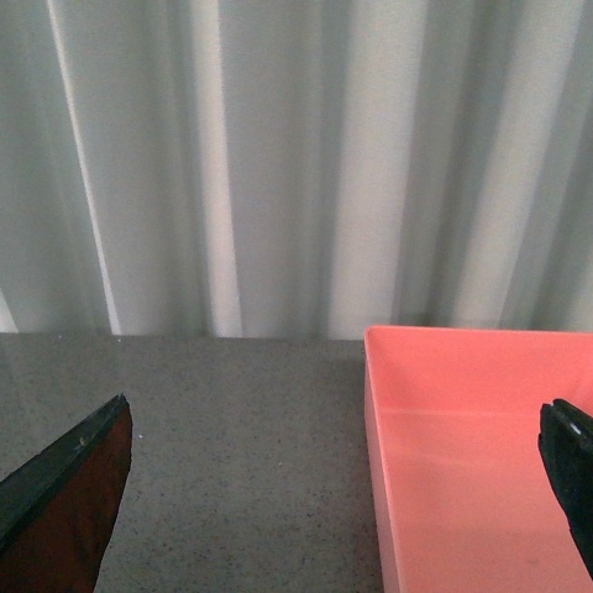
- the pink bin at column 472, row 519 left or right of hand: Right
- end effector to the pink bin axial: 19.8 centimeters
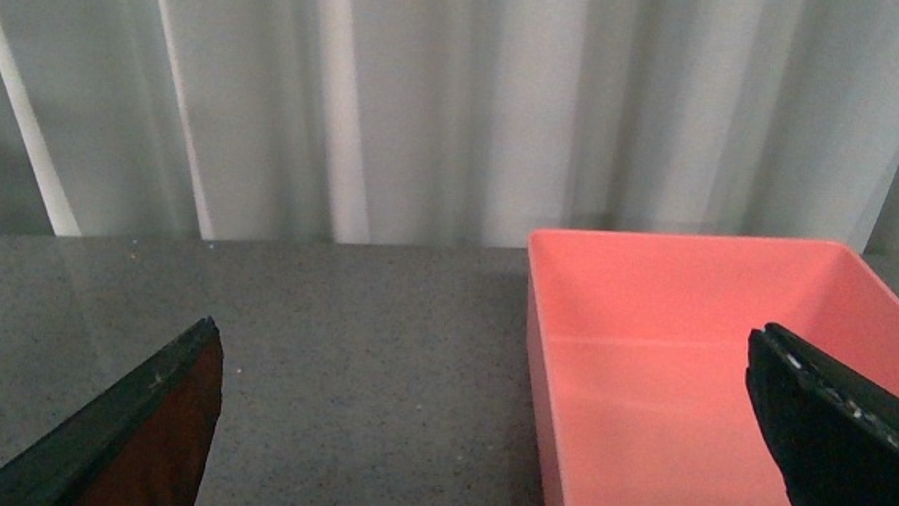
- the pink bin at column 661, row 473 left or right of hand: Right
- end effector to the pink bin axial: 20.1 centimeters
